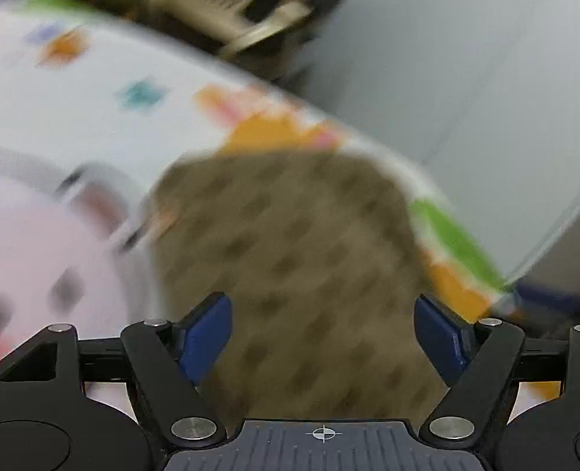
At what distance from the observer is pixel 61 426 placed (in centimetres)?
6.0

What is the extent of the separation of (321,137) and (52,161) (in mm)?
310

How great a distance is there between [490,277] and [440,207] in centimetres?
12.6

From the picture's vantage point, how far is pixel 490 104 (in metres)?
0.88

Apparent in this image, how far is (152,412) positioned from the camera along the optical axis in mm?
69

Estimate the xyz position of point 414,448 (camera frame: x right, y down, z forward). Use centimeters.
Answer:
(1.8, 3.2, 5.8)

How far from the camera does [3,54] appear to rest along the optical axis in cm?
31.8

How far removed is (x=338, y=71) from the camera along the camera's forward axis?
1.39 m

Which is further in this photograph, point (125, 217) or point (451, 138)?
point (451, 138)

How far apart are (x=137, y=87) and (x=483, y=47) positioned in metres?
0.84

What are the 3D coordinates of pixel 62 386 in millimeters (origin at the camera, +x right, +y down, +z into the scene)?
(-43, 29, 71)

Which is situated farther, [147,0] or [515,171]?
[147,0]

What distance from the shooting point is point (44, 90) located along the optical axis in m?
0.32

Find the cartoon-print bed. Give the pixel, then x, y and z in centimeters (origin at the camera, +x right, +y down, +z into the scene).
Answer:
(28, 90), at (-22.5, -11.6, 31.1)

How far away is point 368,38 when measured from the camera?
1.28 metres

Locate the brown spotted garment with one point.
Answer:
[297,254]

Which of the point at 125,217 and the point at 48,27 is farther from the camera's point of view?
the point at 48,27

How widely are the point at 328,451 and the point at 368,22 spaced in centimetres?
143.6

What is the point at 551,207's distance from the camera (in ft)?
2.41
